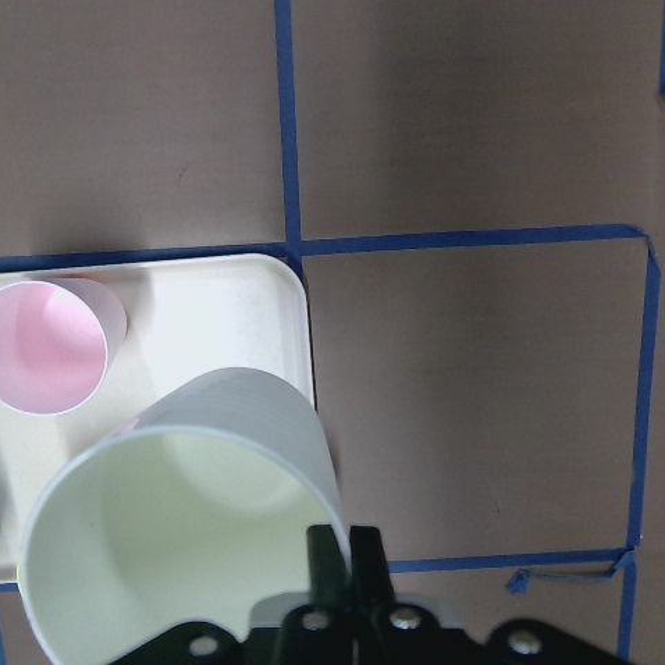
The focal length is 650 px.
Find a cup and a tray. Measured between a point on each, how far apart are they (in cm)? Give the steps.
Cup: at (43, 337), depth ≈ 42.8 cm
Tray: at (202, 316), depth ≈ 43.9 cm
Difference across the image ≈ 10.5 cm
Depth difference = 43.9 − 42.8 = 1.1 cm
Total distance = √(difference across the image² + depth difference²) = √(10.5² + 1.1²) = 10.6 cm
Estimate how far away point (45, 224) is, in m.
0.426
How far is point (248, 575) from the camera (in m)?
0.203
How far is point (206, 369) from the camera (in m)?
0.446
